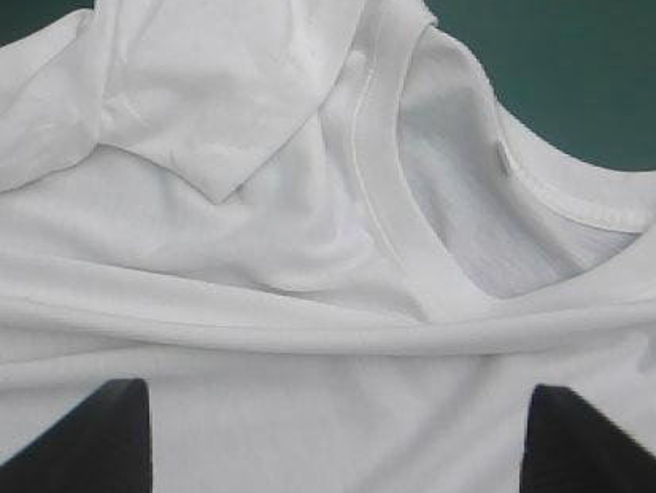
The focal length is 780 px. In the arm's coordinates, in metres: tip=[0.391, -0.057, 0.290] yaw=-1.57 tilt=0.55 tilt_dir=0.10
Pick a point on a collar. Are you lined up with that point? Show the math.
Collar: at (521, 231)
Spot straight below the gripper: (358, 402)
Error right in the picture ≈ 0.069 m
Error up in the picture ≈ 0.074 m
Picture right, in the arm's axes = (cos(yaw), sin(yaw)) = (cos(-1.57), sin(-1.57)) = (0.001, -1.000)
Picture up, in the arm's axes = (-sin(yaw), cos(yaw)) = (1.000, 0.001)
Move = error right * picture right + error up * picture up = 0.069 * (0.001, -1.000) + 0.074 * (1.000, 0.001) = (0.074, -0.069) m
Target = tip + move = (0.391, -0.057) + (0.074, -0.069) = (0.465, -0.126) m
Distance to move = sqrt(0.074^2 + (-0.069)^2) = 0.101 m
Lined up (within 0.02 m)? 0.101 >= 0.02, so no
